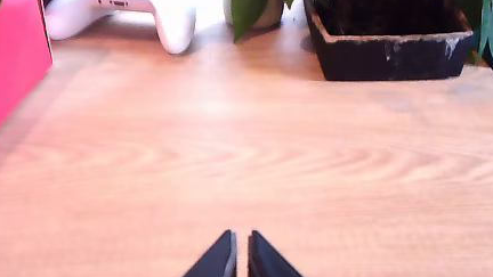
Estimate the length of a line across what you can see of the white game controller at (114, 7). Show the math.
Physical size ≈ 14.6 cm
Endpoints: (51, 0), (194, 17)
Size in pixels = √((194 − 51)² + (17 − 0)²) = 144 px
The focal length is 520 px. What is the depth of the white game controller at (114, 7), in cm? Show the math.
Depth = focal length × physical size / size in pixels = 520 × 14.6 / 144 = 52.7 cm
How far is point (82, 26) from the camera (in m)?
0.531
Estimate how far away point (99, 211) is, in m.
0.317
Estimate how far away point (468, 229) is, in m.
0.298
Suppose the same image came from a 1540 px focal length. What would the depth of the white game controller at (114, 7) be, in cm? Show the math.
Depth = focal length × physical size / size in pixels = 1540 × 14.6 / 144 = 156.1 cm
